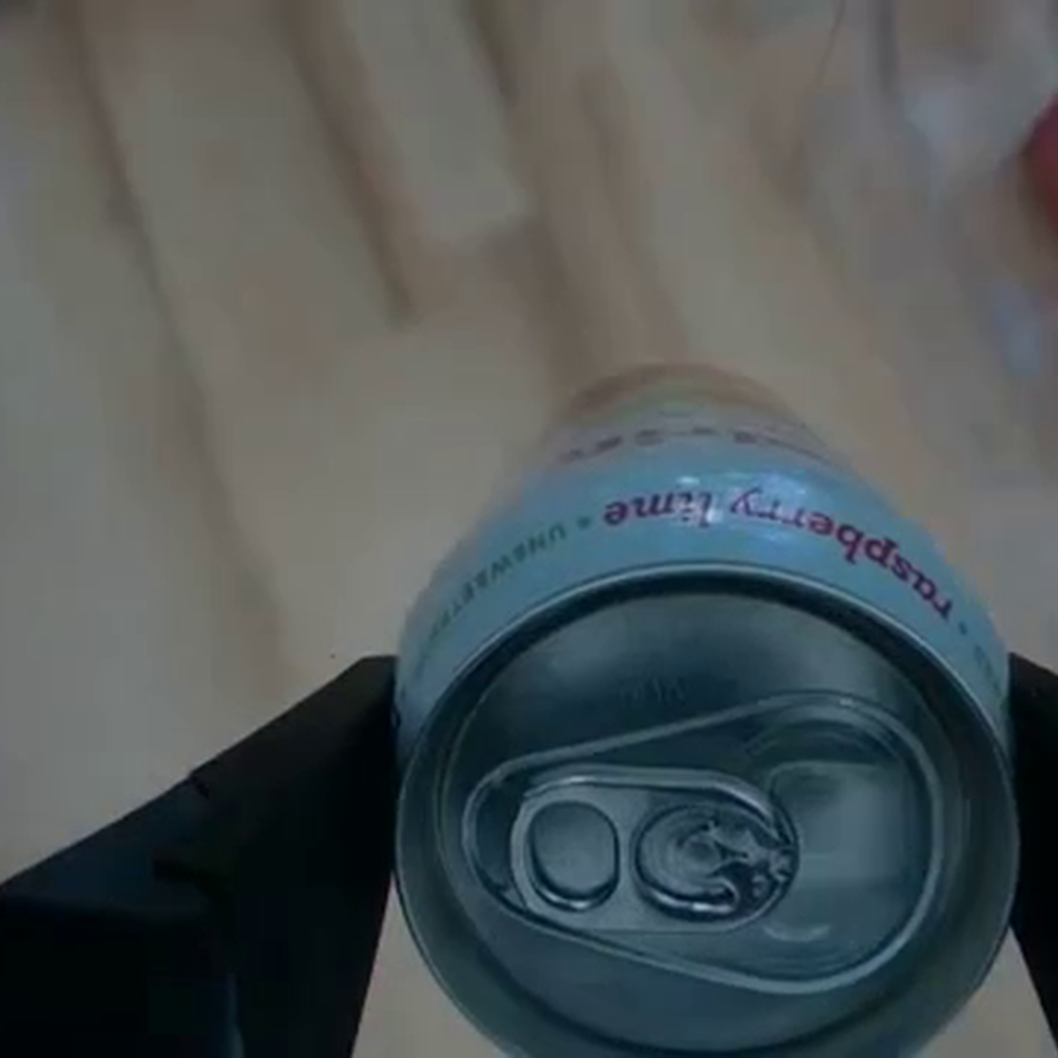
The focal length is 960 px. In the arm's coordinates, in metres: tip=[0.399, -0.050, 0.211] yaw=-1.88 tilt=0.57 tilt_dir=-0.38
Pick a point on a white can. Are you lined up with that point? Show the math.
White can: at (703, 771)
Where the gripper would land: (669, 694)
Offset right in the image ≈ -0.002 m
Offset up in the image ≈ -0.008 m
Image right, in the arm's axes = (cos(yaw), sin(yaw)) = (cos(-1.88), sin(-1.88)) = (-0.304, -0.953)
Image up, in the arm's axes = (-sin(yaw), cos(yaw)) = (0.953, -0.304)
Move = offset right × image right + offset up × image up = -0.002 × (-0.304, -0.953) + (-0.008) × (0.953, -0.304) = (-0.007, 0.004) m
Target = tip + move = (0.399, -0.050) + (-0.007, 0.004) = (0.392, -0.046) m
Distance to move = √((-0.007)² + 0.004²) = 0.008 m
Lined up (within 0.02 m)? 0.008 < 0.02, so yes
